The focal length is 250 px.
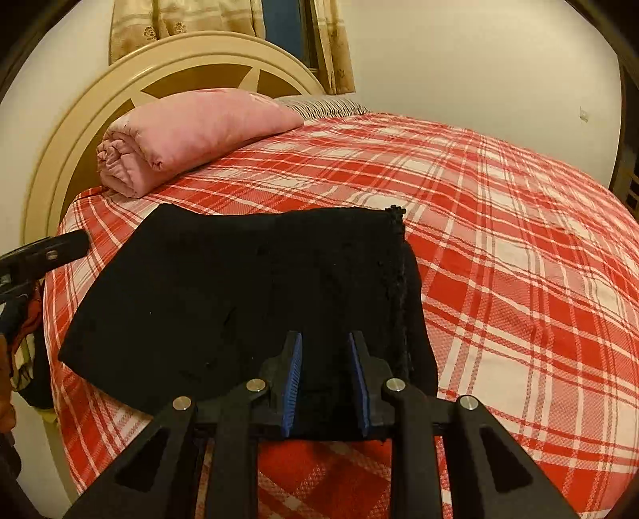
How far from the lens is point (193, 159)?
0.459 metres

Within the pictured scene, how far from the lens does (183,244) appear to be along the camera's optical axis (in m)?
0.195

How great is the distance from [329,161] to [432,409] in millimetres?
447

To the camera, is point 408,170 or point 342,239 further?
point 408,170

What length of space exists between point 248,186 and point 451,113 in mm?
1702

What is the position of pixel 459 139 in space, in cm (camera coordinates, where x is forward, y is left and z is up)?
(64.6, -46.2, 45.5)

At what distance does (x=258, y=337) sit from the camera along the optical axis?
0.126 metres

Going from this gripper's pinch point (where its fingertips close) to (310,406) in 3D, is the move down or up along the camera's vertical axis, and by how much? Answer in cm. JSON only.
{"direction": "down", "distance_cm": 2.2}

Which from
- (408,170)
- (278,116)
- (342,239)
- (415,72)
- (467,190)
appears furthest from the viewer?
(415,72)

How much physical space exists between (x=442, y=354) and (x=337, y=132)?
2.283 feet

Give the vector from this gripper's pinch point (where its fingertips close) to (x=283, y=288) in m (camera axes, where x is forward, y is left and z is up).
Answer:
(0.020, 0.025, 0.028)

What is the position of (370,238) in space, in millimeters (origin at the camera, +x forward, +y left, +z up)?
(164, -33, 24)

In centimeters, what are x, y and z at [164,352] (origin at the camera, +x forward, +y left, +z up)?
(12.2, 9.7, -4.8)

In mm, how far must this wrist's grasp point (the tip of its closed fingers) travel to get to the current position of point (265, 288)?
51

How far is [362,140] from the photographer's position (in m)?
0.565

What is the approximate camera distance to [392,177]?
36.0 cm

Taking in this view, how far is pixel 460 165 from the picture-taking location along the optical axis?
1.411ft

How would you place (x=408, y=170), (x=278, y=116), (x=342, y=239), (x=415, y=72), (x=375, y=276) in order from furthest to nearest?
(x=415, y=72)
(x=278, y=116)
(x=408, y=170)
(x=342, y=239)
(x=375, y=276)

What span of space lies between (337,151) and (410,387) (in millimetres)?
512

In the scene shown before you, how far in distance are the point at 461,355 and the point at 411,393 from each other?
0.096 metres

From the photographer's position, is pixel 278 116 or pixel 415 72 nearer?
pixel 278 116

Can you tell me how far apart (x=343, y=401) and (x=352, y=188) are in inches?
11.61

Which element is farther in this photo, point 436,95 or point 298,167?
point 436,95

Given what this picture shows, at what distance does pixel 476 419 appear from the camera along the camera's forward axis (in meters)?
0.054

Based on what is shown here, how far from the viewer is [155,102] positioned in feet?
1.332

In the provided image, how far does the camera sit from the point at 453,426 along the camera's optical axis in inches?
2.33

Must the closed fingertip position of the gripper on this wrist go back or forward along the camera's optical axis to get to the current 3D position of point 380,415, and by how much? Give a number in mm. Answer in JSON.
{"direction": "back", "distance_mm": 65}
